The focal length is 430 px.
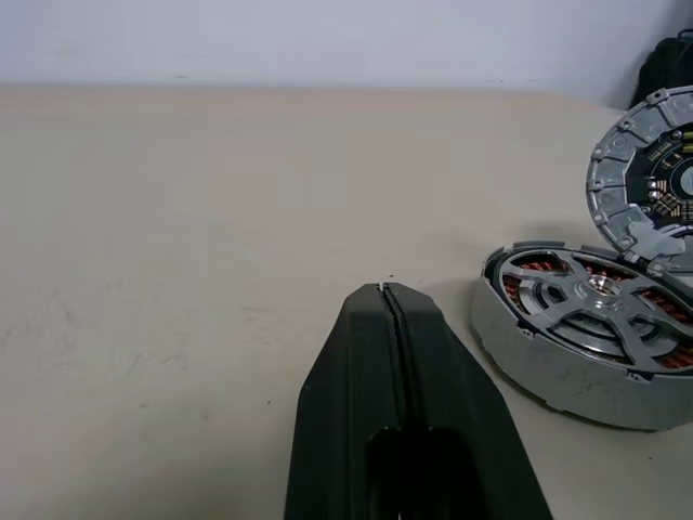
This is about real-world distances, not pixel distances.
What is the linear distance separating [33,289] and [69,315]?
31 mm

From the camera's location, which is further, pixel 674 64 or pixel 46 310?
pixel 674 64

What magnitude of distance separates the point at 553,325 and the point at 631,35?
0.937 meters

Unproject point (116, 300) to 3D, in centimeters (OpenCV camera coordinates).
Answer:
(-10.5, 1.7, 19.3)

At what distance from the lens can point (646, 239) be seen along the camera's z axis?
19.3cm

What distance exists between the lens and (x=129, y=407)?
0.143 meters

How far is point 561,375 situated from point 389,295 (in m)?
0.101

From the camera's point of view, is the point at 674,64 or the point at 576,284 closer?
the point at 576,284

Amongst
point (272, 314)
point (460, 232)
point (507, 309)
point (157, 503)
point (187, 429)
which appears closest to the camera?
point (157, 503)

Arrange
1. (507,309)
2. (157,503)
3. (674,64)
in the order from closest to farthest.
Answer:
1. (157,503)
2. (507,309)
3. (674,64)

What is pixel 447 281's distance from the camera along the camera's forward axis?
8.85 inches

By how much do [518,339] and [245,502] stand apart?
0.109 meters

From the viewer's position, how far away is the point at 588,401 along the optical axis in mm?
151

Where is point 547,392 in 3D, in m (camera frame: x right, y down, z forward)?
(0.075, 0.049, 0.159)

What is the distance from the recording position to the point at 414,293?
8.7 cm

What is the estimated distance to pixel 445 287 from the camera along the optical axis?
22.0cm

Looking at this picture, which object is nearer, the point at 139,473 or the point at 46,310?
the point at 139,473

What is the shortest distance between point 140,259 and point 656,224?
0.252 meters

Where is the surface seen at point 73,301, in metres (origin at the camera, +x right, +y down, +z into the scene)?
(-0.123, 0.018, 0.191)

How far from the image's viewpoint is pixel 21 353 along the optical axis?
162mm

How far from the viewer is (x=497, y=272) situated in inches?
7.17

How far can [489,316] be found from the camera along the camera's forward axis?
0.173m
